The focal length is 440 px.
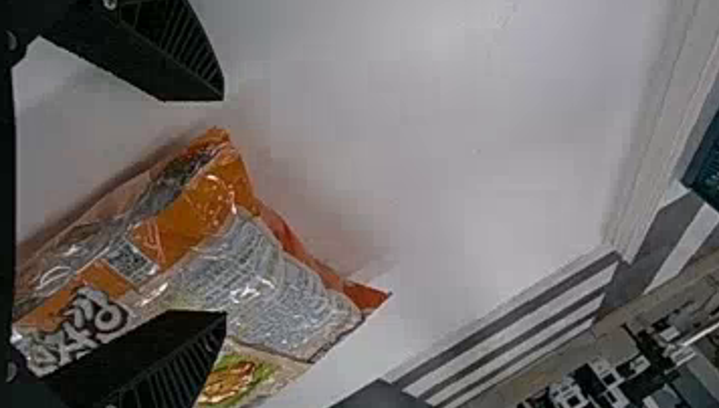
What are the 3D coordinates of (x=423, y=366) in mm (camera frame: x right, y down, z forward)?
(531, 1352, 3610)

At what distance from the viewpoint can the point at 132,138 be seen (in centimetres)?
22.9

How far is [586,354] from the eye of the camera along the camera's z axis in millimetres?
6266

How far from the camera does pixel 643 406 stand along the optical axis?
924.0cm

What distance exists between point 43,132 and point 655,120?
0.443 m

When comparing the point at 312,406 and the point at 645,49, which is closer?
the point at 645,49

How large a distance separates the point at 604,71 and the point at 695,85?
0.069 m

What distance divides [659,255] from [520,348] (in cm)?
174.0

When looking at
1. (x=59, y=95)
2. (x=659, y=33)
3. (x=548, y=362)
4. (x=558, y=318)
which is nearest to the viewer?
(x=59, y=95)

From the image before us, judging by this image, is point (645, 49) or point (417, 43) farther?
point (645, 49)

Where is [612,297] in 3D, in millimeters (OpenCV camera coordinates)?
(2935, 1091, 4901)

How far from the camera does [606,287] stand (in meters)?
4.408

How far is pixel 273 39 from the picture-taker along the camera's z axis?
22.0 cm

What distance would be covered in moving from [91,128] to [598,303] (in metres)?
5.529

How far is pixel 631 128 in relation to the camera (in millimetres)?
406

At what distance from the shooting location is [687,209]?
351.6 cm

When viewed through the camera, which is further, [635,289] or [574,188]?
[635,289]

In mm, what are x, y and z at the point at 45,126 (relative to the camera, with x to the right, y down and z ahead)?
(-143, -36, 207)

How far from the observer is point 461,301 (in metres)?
0.557

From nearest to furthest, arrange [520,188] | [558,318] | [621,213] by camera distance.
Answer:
[520,188] → [621,213] → [558,318]

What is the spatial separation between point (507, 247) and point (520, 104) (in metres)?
0.219

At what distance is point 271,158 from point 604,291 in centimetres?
506.5

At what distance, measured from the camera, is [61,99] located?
20.2cm
